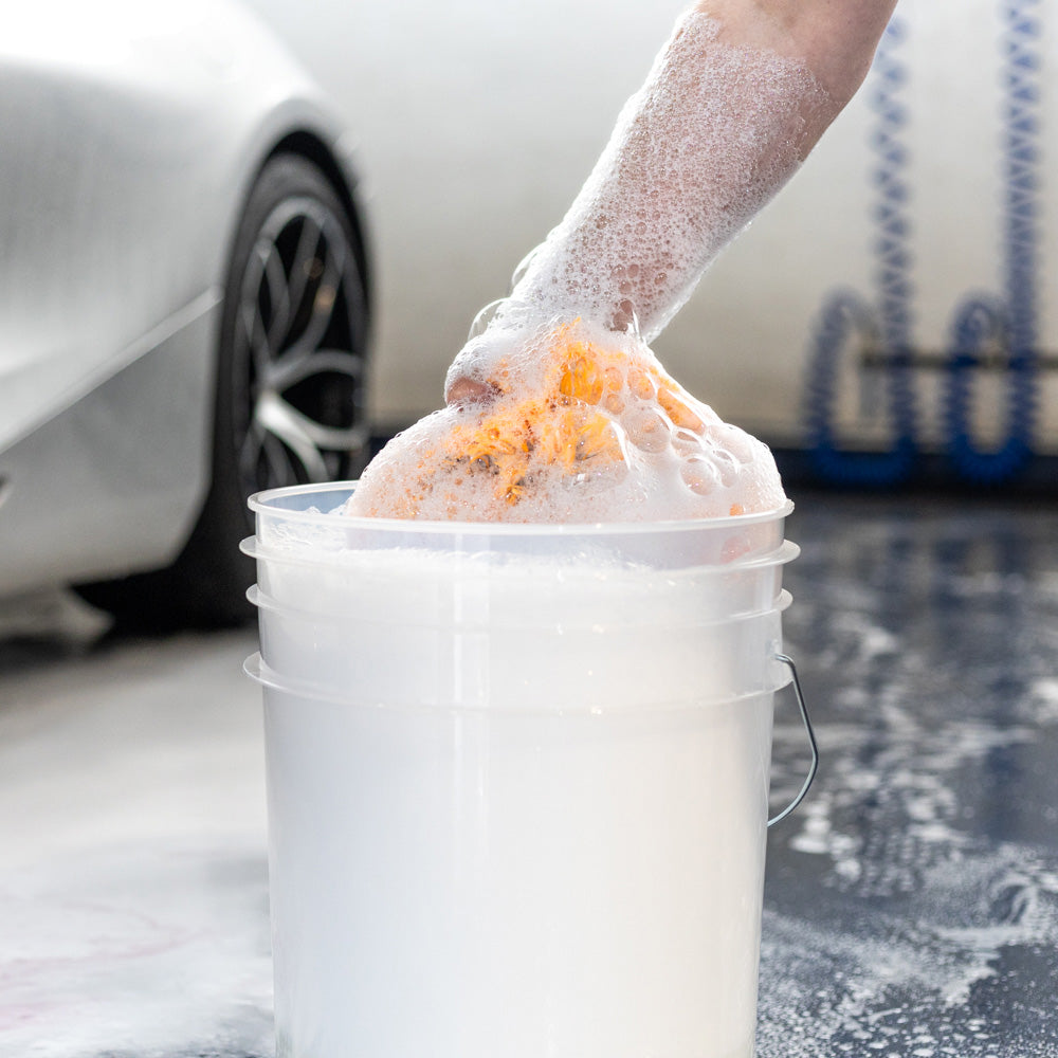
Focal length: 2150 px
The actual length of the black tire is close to 0.65 meters.
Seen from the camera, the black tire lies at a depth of 3.01 meters.
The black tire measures 0.22 meters across.
